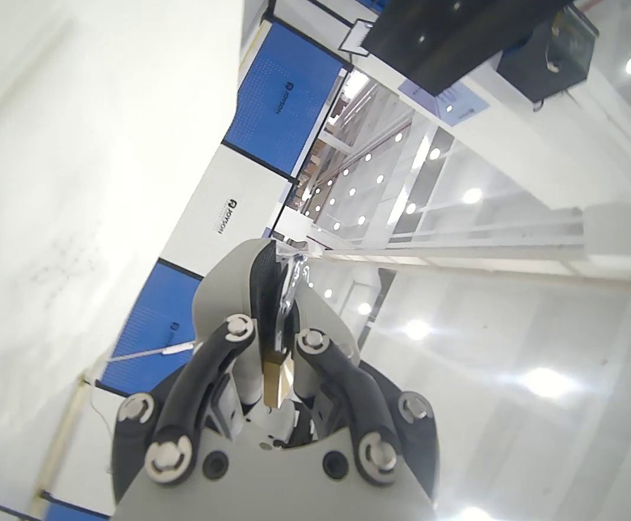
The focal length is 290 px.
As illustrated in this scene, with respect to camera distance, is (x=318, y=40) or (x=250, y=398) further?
(x=318, y=40)

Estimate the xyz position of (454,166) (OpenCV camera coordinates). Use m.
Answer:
(2.269, -1.545, 4.910)

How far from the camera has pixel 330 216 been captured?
263.62 inches

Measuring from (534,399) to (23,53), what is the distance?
4.61 metres

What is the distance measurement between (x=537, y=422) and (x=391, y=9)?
4.33 meters

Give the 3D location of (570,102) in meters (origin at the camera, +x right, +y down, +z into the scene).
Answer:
(2.459, -1.514, 2.812)

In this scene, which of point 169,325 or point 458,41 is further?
point 169,325

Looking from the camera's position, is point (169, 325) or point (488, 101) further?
point (488, 101)

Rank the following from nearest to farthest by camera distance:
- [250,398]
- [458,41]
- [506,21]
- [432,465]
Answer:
[432,465] < [250,398] < [506,21] < [458,41]

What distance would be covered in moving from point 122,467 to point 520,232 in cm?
482.0

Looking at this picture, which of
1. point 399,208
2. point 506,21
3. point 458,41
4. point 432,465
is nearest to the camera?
point 432,465

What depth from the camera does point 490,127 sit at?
3.27 m

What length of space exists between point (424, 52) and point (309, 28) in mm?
1456

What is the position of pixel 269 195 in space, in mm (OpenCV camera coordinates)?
(-490, -701, 3039)

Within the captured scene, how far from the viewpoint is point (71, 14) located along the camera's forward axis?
0.368 feet

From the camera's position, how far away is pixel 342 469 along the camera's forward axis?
0.06 m

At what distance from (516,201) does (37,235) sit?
5017mm

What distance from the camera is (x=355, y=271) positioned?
600.7 cm

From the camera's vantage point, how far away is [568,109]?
287.0 cm

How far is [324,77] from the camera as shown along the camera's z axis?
3139 mm

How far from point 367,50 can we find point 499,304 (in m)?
3.53

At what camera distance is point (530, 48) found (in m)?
2.58

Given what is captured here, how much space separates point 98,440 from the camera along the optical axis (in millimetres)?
2659
